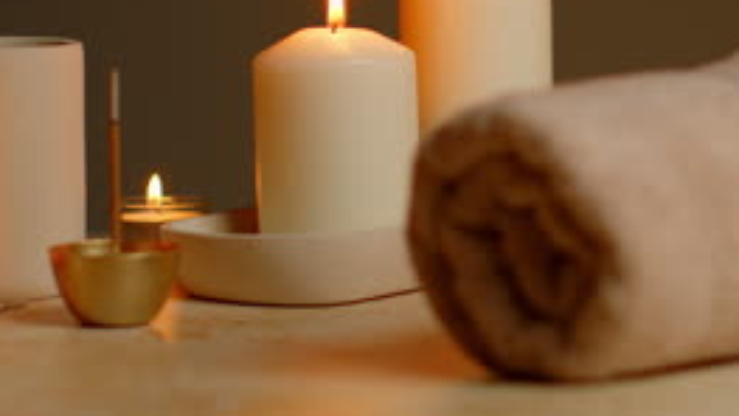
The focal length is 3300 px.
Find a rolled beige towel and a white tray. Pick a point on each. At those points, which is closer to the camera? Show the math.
Rolled beige towel: at (706, 215), depth ≈ 146.2 cm
White tray: at (288, 262), depth ≈ 169.0 cm
Depths: 146.2 < 169.0
Answer: rolled beige towel
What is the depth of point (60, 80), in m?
1.717
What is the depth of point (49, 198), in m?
1.721
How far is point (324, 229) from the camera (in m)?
1.704
